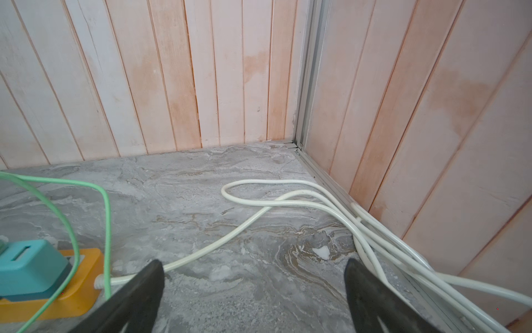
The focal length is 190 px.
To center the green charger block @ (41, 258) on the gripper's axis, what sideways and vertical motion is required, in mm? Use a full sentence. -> Move the gripper 178 mm to the left and 46 mm down.
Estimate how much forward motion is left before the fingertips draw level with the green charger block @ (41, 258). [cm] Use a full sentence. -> The remaining forward travel before the fingers are even with the green charger block @ (41, 258) is 4.1 cm.
